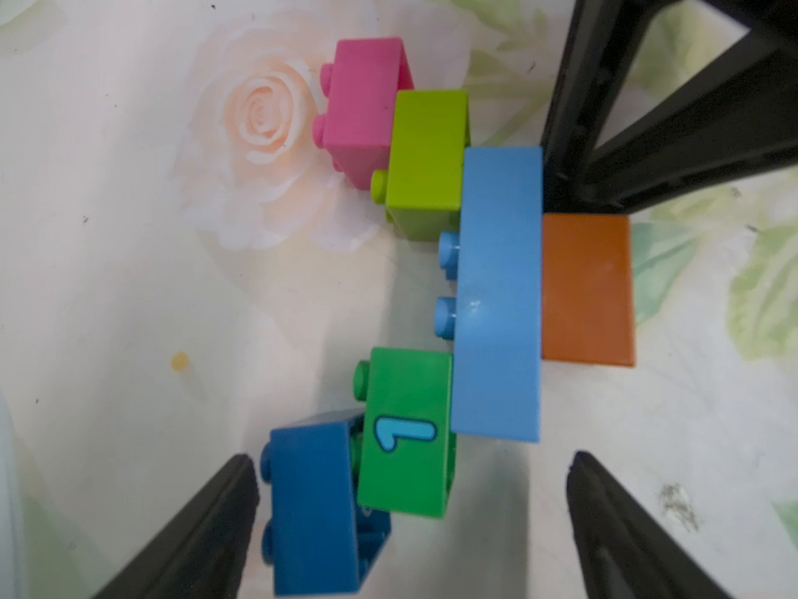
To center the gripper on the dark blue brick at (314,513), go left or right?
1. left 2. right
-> 1
